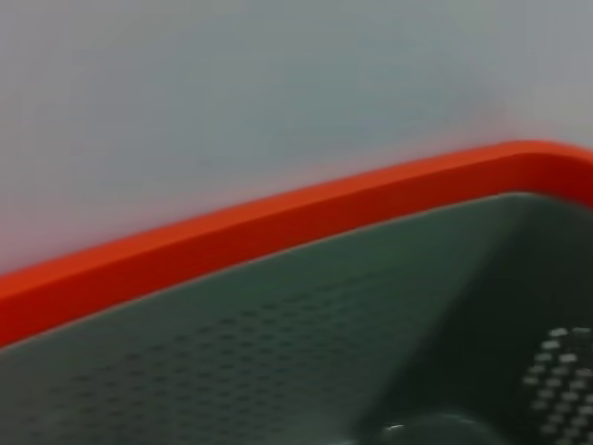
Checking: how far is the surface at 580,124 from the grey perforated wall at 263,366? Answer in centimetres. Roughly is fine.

19 centimetres

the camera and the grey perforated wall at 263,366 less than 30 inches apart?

Yes

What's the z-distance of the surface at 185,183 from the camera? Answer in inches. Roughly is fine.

9 inches

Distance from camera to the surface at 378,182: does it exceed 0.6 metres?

No

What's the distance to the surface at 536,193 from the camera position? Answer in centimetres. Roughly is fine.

32 centimetres

